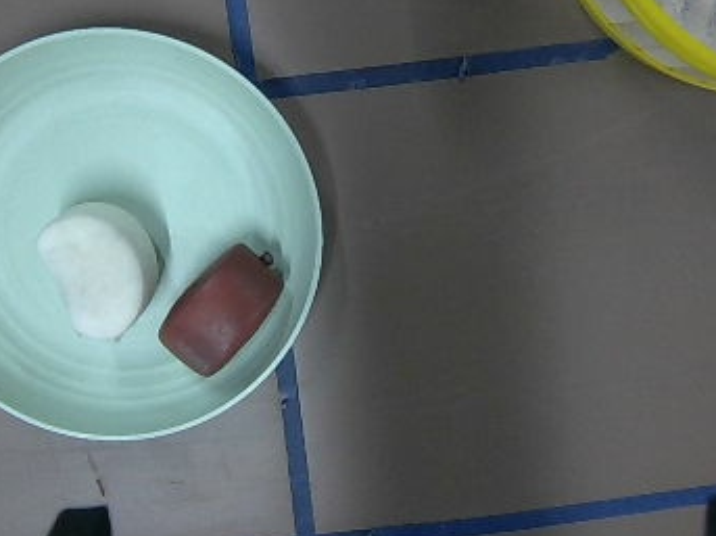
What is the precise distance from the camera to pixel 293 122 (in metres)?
0.47

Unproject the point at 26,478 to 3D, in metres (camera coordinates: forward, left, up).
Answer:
(0.515, 0.172, -0.109)

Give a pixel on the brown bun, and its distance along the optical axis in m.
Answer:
[224, 311], 0.445 m

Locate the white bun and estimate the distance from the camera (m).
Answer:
(101, 268), 0.437 m

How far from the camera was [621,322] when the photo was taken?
1.660ft

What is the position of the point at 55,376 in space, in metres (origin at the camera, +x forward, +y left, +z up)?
(0.484, 0.149, -0.053)

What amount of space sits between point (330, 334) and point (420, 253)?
62 millimetres

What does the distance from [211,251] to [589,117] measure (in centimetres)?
19.6

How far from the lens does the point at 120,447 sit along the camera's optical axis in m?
0.51

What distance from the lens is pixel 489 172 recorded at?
48.0 cm

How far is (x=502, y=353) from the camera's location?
0.51 m

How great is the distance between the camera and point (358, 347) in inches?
19.83

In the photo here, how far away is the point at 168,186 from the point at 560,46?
20.1 centimetres

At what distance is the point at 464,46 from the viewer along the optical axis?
1.520 ft

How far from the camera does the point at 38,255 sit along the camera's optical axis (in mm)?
477

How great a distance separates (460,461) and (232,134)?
0.21m
